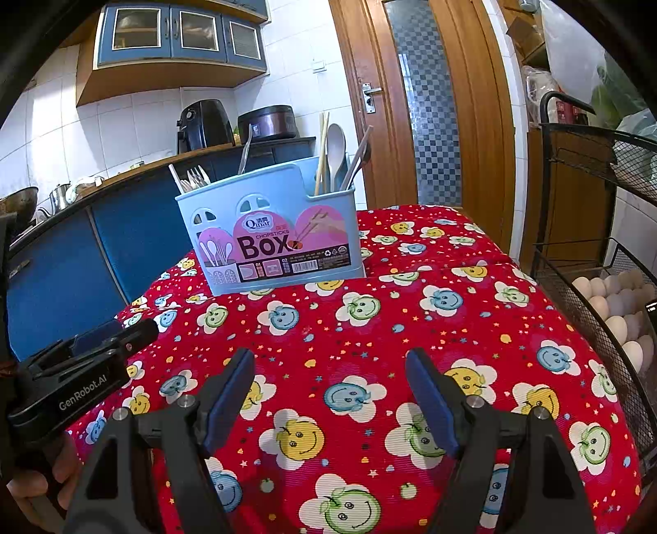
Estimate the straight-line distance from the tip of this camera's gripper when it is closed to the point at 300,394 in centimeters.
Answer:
5.0

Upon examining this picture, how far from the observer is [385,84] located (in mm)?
975

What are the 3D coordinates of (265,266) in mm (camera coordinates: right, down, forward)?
(-67, -20, 260)

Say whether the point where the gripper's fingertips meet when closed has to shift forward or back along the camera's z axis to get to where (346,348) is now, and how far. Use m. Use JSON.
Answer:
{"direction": "forward", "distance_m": 0.058}

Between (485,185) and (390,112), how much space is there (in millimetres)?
631

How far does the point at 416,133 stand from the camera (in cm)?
108.7

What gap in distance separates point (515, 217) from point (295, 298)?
140.3 cm

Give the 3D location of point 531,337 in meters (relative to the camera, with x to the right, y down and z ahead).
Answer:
(0.152, 0.039, 0.142)

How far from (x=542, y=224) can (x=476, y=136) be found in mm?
1009

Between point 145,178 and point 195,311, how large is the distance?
21.98 inches

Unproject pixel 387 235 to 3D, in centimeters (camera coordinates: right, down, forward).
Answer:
(8.9, -7.7, 37.9)

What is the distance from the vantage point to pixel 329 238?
0.248 m

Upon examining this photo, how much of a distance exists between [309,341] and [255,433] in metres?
0.088

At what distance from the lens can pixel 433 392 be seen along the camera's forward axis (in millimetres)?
81

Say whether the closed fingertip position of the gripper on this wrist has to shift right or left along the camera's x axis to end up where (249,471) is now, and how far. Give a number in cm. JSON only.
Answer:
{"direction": "left", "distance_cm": 4.7}

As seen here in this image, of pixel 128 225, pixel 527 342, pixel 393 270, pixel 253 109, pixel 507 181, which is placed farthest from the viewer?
pixel 253 109

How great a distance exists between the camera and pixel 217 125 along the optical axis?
0.884 metres

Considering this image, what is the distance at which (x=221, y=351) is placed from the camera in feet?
0.673

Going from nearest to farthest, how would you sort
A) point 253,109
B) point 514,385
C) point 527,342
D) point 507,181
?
point 514,385 < point 527,342 < point 507,181 < point 253,109

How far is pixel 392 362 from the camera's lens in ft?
0.543

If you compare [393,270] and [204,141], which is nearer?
[393,270]

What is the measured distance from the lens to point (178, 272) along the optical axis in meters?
0.422

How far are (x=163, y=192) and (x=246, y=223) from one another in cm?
58.1

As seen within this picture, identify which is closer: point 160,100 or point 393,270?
point 393,270

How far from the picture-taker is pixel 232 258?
25.6cm

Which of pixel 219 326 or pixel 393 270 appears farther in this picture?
pixel 393 270

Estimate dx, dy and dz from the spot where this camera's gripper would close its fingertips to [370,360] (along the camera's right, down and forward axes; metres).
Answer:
(0.028, 0.016, 0.043)
